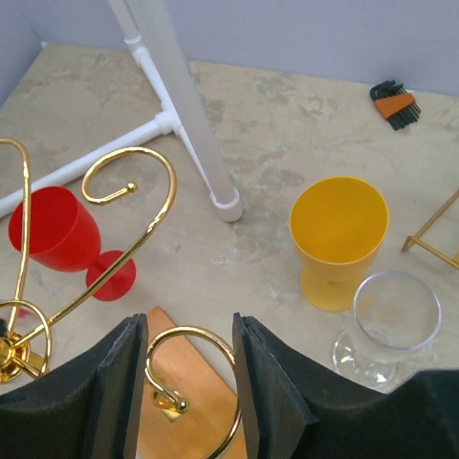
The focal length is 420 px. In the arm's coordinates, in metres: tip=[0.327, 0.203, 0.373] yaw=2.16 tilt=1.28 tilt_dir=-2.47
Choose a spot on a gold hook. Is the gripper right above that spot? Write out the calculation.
Gold hook: at (178, 404)
Going straight down, the gripper lands at: (278, 395)
Offset right in the picture ≈ -0.107 m
Offset up in the picture ≈ -0.009 m
Picture right, in the arm's axes = (cos(yaw), sin(yaw)) = (cos(2.16), sin(2.16)) = (-0.556, 0.831)
Picture up, in the arm's axes = (-sin(yaw), cos(yaw)) = (-0.831, -0.556)
Move = offset right × picture right + offset up × picture up = -0.107 × (-0.556, 0.831) + (-0.009) × (-0.831, -0.556) = (0.067, -0.084) m
Goal = tip + move = (0.327, 0.203) + (0.067, -0.084) = (0.394, 0.119) m
Length of the move = √(0.067² + (-0.084)²) = 0.107 m
Lined up (within 0.02 m)? 0.107 ≥ 0.02, so no
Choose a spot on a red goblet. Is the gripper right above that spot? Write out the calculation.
Red goblet: at (57, 217)
Going straight down, the gripper lands at: (278, 395)
Offset right in the picture ≈ -0.226 m
Offset up in the picture ≈ 0.187 m
Picture right, in the arm's axes = (cos(yaw), sin(yaw)) = (cos(2.16), sin(2.16)) = (-0.556, 0.831)
Picture up, in the arm's axes = (-sin(yaw), cos(yaw)) = (-0.831, -0.556)
Move = offset right × picture right + offset up × picture up = -0.226 × (-0.556, 0.831) + 0.187 × (-0.831, -0.556) = (-0.030, -0.292) m
Goal = tip + move = (0.327, 0.203) + (-0.030, -0.292) = (0.297, -0.089) m
Length of the move = √((-0.030)² + (-0.292)²) = 0.294 m
Lined up (within 0.02 m)? 0.294 ≥ 0.02, so no
